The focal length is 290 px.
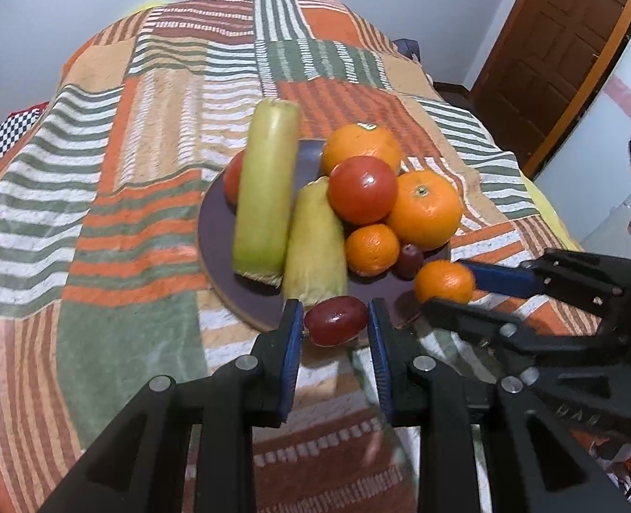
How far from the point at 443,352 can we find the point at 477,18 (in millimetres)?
2152

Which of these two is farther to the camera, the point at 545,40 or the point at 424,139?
the point at 545,40

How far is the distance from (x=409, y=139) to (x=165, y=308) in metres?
0.298

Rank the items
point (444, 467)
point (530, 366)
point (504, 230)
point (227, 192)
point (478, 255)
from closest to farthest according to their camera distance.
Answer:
1. point (444, 467)
2. point (530, 366)
3. point (227, 192)
4. point (478, 255)
5. point (504, 230)

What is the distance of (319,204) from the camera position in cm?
18.9

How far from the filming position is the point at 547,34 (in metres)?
0.965

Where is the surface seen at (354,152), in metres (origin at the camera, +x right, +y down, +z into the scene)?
(0.029, -0.078, 0.208)

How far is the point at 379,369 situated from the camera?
86 mm

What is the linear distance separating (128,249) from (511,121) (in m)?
2.174

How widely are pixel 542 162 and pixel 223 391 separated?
1440 mm

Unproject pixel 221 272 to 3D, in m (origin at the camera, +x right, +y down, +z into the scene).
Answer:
(-0.060, 0.011, 0.180)

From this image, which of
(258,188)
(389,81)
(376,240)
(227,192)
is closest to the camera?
(258,188)

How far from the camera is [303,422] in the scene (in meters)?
0.146

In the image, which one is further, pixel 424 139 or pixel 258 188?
pixel 424 139

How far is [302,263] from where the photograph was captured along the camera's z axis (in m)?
0.159

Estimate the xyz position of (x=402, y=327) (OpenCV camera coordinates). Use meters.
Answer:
(0.053, 0.045, 0.172)

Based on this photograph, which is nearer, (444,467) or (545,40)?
(444,467)

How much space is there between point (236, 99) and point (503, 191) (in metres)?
0.345

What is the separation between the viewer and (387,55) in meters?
0.445

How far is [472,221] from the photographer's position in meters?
0.259

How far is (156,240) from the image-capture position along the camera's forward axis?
0.630 ft

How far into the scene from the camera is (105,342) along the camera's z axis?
147 mm

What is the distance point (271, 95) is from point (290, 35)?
0.200m
